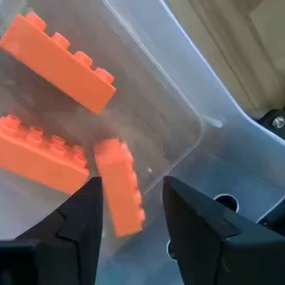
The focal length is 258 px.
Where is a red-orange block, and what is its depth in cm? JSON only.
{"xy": [118, 186], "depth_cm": 16.7}
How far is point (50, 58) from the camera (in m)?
0.14
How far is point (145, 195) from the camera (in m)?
0.23
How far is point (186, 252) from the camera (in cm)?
8.1
